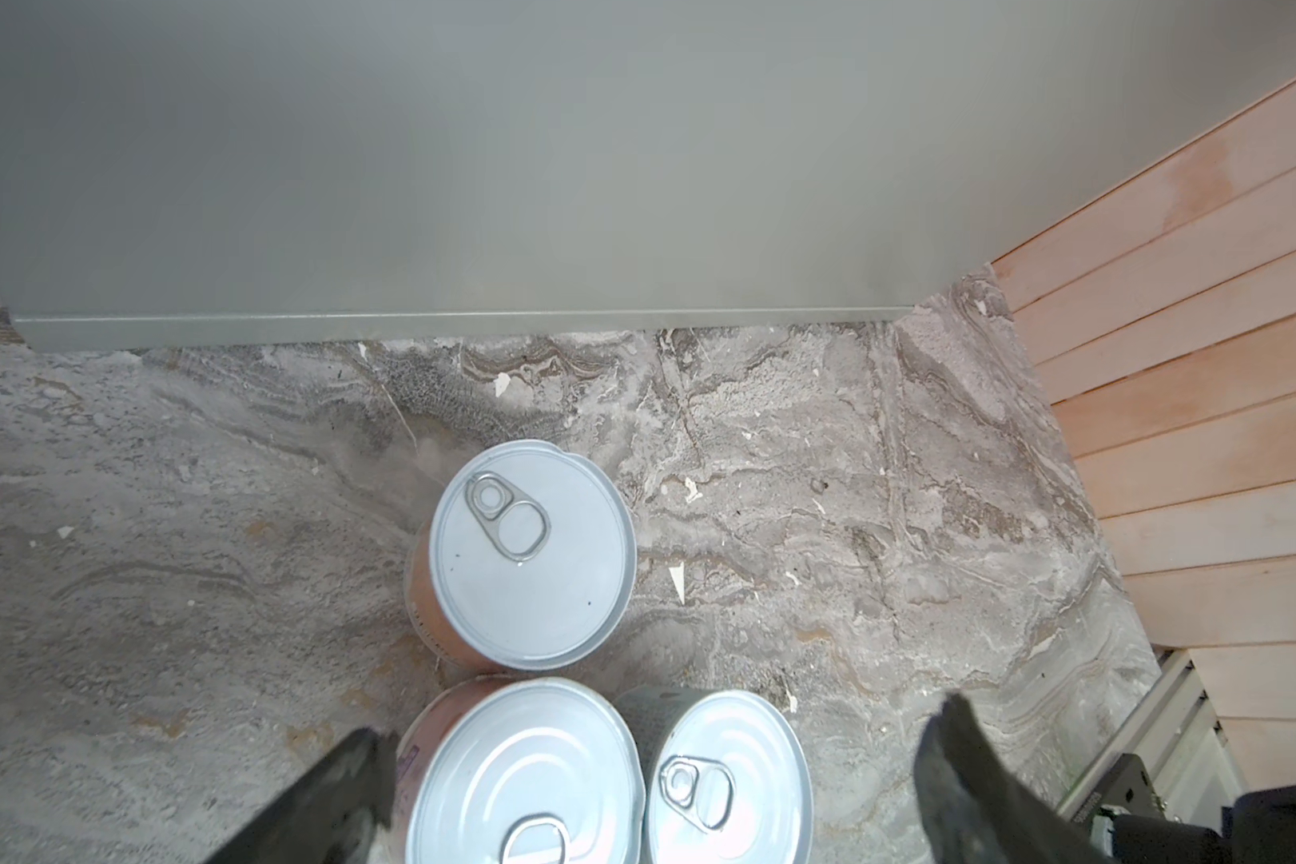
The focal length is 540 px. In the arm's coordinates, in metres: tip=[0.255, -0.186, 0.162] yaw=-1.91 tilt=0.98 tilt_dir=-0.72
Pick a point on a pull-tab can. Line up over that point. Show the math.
Pull-tab can: at (724, 763)
Going straight down, the gripper lands at: (499, 734)
Offset right in the picture ~ 0.088 m
Offset up in the picture ~ -0.012 m
Picture right, in the arm's axes = (cos(yaw), sin(yaw)) = (cos(-1.91), sin(-1.91)) = (-0.333, -0.943)
Picture up, in the arm's axes = (-sin(yaw), cos(yaw)) = (0.943, -0.333)
Move = offset right * picture right + offset up * picture up = 0.088 * (-0.333, -0.943) + (-0.012) * (0.943, -0.333) = (-0.041, -0.079) m
Target = tip + move = (0.255, -0.186) + (-0.041, -0.079) = (0.214, -0.265) m
Length of the move = sqrt((-0.041)**2 + (-0.079)**2) = 0.089 m
Lined up to begin with (within 0.02 m)? 0.089 >= 0.02, so no
